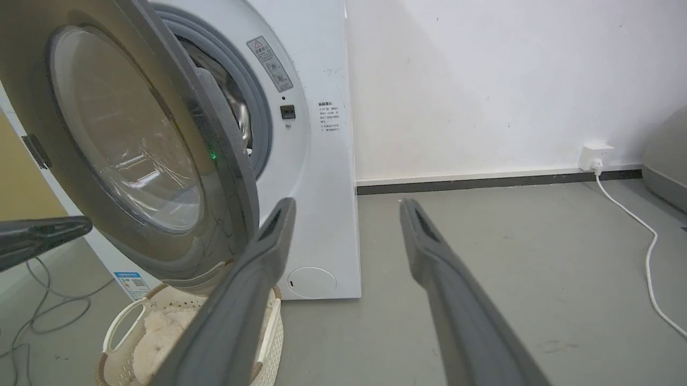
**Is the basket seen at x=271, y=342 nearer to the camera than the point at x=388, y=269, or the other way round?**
the basket seen at x=271, y=342

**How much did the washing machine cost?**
Can't tell from the photo

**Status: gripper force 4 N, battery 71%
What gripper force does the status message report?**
4 N

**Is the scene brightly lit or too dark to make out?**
Brightly lit

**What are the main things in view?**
Washing machine, laundry basket, white cord, wall, floor, gripper fingers

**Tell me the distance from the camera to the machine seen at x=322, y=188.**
approximately 47.5 centimeters

